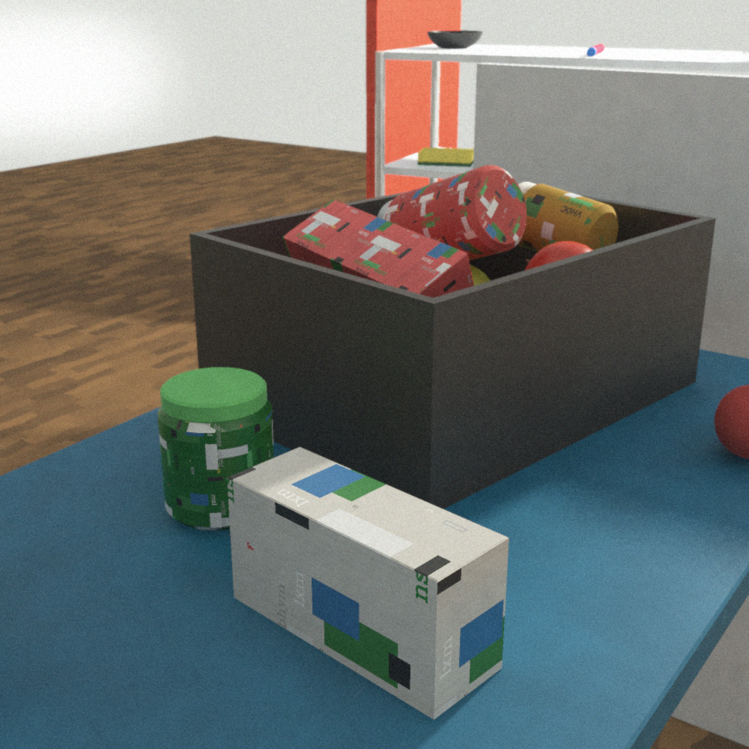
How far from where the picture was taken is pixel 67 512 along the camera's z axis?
78.3 cm

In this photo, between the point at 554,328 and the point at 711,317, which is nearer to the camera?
the point at 554,328

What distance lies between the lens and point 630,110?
1249 mm

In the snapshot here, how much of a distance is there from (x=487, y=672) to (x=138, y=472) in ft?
1.234

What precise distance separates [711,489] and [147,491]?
45.4 cm

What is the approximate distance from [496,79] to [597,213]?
43.0 cm

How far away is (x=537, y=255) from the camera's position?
3.132ft

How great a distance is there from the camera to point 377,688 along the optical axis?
58.8 cm

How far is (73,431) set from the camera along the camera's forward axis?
7.923 feet

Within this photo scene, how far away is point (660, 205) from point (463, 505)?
0.632m

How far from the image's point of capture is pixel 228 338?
2.999 feet

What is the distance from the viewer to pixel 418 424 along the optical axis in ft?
2.496

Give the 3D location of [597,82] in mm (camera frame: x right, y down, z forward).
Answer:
(277, -364, 1262)

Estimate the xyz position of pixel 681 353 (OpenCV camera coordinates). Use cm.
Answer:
(30.3, -2.1, 100.1)

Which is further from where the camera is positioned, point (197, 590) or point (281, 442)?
point (281, 442)

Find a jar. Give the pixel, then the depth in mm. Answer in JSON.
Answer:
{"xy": [464, 211], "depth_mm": 927}

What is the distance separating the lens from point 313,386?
2.762 ft

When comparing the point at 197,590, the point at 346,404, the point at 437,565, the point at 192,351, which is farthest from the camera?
the point at 192,351
